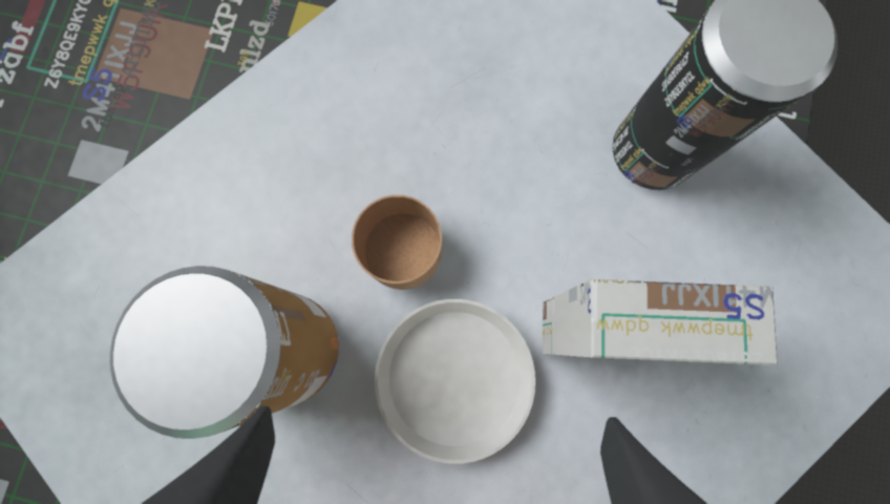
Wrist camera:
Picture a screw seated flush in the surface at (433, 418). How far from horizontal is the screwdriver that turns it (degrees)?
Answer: 90 degrees.
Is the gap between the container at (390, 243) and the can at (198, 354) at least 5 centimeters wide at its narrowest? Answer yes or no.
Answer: No.
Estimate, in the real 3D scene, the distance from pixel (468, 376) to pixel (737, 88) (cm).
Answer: 20 centimeters.
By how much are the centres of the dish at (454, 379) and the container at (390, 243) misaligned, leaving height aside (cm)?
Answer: 8 centimeters.
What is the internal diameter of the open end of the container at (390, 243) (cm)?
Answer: 5 centimeters.
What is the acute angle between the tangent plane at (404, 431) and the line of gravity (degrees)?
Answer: 18 degrees.
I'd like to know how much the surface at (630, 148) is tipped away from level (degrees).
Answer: 90 degrees.
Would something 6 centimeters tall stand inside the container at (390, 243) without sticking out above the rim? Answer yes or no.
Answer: No.
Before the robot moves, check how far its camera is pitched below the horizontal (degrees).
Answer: 80 degrees.
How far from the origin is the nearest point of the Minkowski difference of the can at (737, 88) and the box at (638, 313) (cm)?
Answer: 7 centimeters.
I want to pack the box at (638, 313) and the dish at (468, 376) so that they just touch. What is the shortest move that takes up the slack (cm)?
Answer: 1 centimeter.
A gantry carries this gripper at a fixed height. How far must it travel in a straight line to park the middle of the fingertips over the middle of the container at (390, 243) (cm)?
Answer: 8 centimeters.
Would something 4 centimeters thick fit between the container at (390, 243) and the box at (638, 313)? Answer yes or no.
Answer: Yes.
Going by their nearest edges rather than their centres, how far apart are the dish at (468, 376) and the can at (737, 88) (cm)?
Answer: 12 centimeters.
